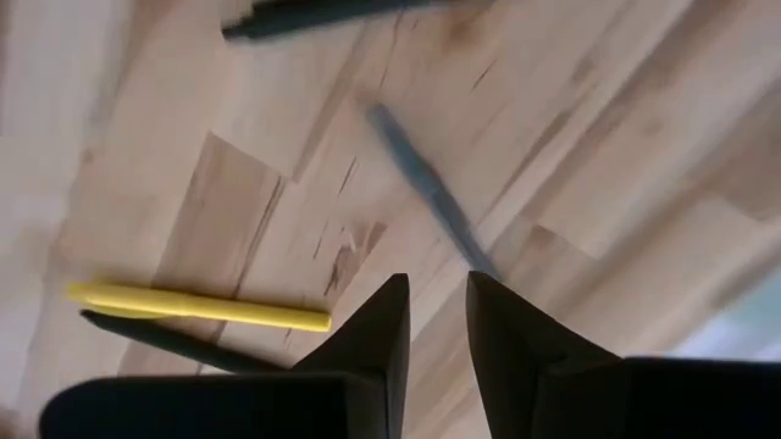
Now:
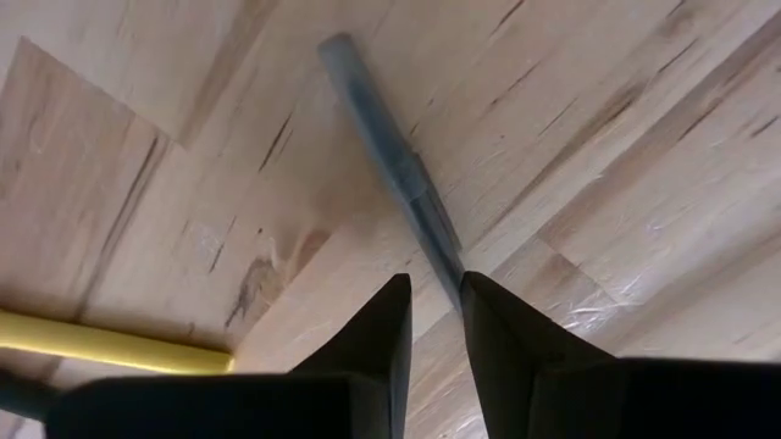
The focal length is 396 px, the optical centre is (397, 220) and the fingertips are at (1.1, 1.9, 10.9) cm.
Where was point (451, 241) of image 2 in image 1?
[465, 222]
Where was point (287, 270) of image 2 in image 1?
[361, 253]
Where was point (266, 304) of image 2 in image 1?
[349, 277]
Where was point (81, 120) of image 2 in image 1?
[238, 174]
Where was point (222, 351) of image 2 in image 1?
[323, 312]
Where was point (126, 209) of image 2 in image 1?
[261, 225]
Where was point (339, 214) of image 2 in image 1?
[391, 212]
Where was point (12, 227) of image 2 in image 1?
[199, 242]
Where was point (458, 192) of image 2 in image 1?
[464, 190]
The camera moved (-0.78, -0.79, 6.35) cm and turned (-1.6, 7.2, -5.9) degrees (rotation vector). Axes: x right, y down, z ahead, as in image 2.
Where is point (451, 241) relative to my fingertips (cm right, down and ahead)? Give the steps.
Same point in image 1: (465, 222)
Lens distortion: small
With the camera's turn undone = (465, 222) rotated by (1.6, -7.2, 5.9) degrees = (415, 215)
Disparity in x = 415 - 451 = -36 px
Pixels from centre = 415 - 397 = 18 px
Depth = (focal length * move right - pixels from centre * move ahead) / disparity = (396 * (-0.78) - 18 * 6.35) / (-36) = (-308.88 - 114.3) / (-36) = -423.18 / (-36) = 11.8 cm
Right of the camera = (x - centre x) * depth / focal length = (451 - 397) * 11.8 / 396 = 1.6 cm
Down from the camera = (y - centre y) * depth / focal length = (241 - 220) * 11.8 / 396 = 0.6 cm
From the fingertips = (right, down, depth) - fingertips = (1.6, 0.6, 11.8) - (1.1, 1.9, 10.9) = (0.5, -1.3, 0.9) cm
Would closing now pinch that exact spot? maybe
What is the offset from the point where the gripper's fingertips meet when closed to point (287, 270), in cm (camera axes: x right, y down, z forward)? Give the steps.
Same point in image 1: (361, 253)
Lens distortion: small
With the camera's turn undone = (361, 253) rotated by (1.6, -7.2, 5.9) degrees = (307, 236)
Disparity in y = 236 - 270 = -34 px
Pixels from centre = 236 - 220 = 16 px
Depth = (focal length * move down - pixels from centre * move ahead) / disparity = (396 * (-0.79) - 16 * 6.35) / (-34) = (-312.84 - 101.6) / (-34) = -414.44 / (-34) = 12.2 cm
Right of the camera = (x - centre x) * depth / focal length = (287 - 397) * 12.2 / 396 = -3.4 cm
Down from the camera = (y - centre y) * depth / focal length = (270 - 220) * 12.2 / 396 = 1.5 cm
From the fingertips = (right, down, depth) - fingertips = (-3.4, 1.5, 12.2) - (1.1, 1.9, 10.9) = (-4.5, -0.4, 1.3) cm
Would closing now pinch that exact spot? maybe
